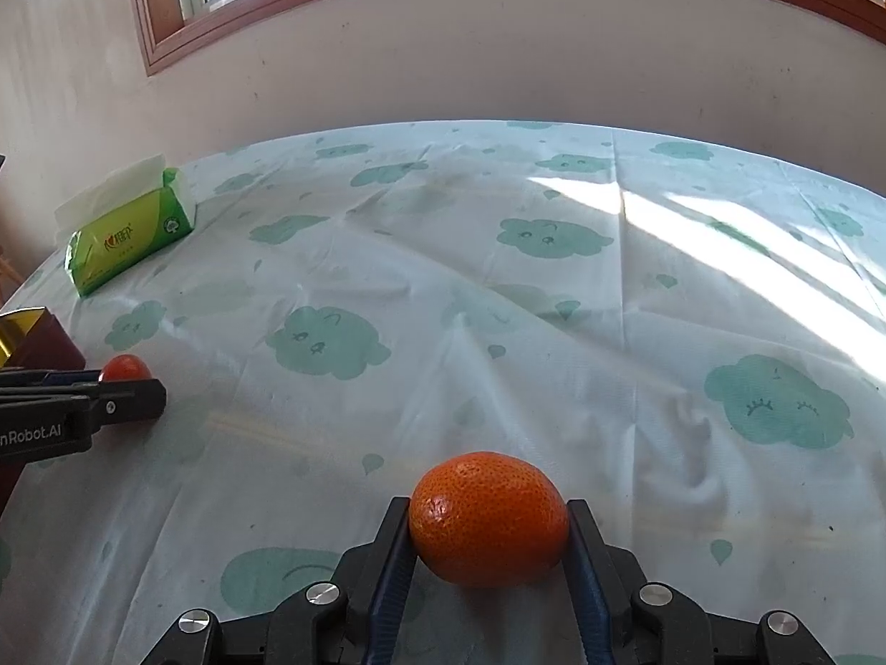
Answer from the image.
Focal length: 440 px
**Question:** If the gripper were directly over the orange at (486, 517) but should be over the tomato at (120, 367), which way should it shift to correct the error, right or left?
**Answer:** left

**Question:** Cutting the print down the middle and keeping only the right piece, would you still have most of the tomato at (120, 367)?
**Answer:** no

**Question:** If the arm drove the camera straight at either of the orange at (486, 517) or the tomato at (120, 367) at the same speed, which would leave less time to stop before impact?
**Answer:** the orange

